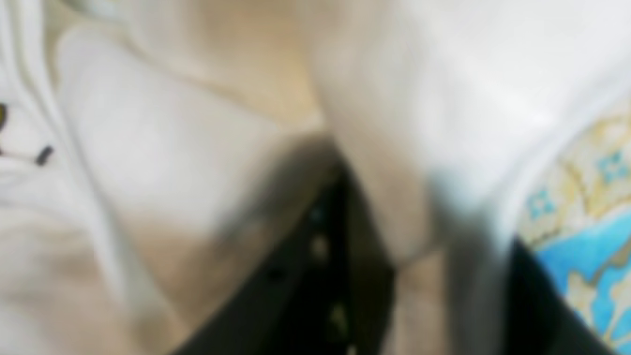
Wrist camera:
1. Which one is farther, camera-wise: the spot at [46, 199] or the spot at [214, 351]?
The spot at [46, 199].
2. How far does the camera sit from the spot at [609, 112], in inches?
7 inches.
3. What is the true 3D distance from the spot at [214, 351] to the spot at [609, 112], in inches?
7 inches.
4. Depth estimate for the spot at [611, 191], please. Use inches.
7 inches.
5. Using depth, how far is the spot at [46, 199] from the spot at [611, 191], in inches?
8 inches.
